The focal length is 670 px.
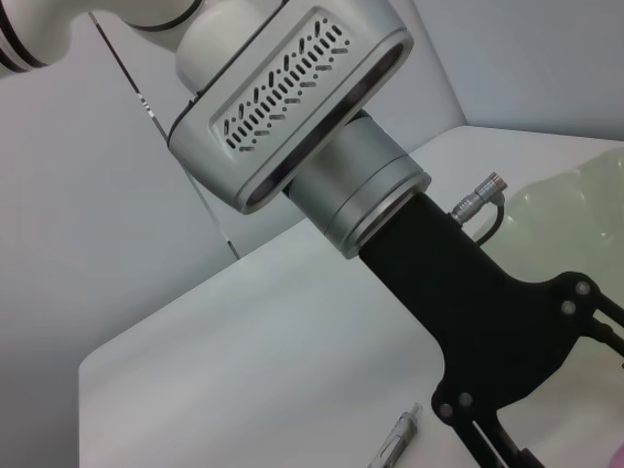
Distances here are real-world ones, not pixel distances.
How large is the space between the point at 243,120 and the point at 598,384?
275 millimetres

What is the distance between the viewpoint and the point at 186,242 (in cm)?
88.2

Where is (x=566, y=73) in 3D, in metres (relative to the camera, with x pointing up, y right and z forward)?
(0.168, 0.266, 0.707)

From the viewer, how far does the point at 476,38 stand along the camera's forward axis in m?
0.807

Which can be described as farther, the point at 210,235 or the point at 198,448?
the point at 210,235

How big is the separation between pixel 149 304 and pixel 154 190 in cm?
15.0

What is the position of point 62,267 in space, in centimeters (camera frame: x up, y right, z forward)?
(-4.1, -30.8, 82.7)

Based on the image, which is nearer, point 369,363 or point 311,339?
point 369,363

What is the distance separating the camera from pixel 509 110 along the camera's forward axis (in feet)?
2.734

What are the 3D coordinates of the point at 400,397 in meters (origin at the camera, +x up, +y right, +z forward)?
(-0.116, 0.063, 0.477)

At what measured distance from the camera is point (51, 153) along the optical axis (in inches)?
31.57

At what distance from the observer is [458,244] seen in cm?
28.4

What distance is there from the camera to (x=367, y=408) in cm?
48.3

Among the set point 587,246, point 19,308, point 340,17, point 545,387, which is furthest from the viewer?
point 19,308

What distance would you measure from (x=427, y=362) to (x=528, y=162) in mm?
322

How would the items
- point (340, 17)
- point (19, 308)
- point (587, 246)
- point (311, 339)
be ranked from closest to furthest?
point (340, 17)
point (587, 246)
point (311, 339)
point (19, 308)

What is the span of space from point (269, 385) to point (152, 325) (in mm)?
296

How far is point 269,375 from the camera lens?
58.7 cm

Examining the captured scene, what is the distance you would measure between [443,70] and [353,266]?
1.203 ft

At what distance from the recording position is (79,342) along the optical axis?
85.3 centimetres

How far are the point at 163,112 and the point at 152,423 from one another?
1.301 ft

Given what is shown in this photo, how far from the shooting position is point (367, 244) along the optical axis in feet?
0.979

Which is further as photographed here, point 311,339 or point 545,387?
point 311,339
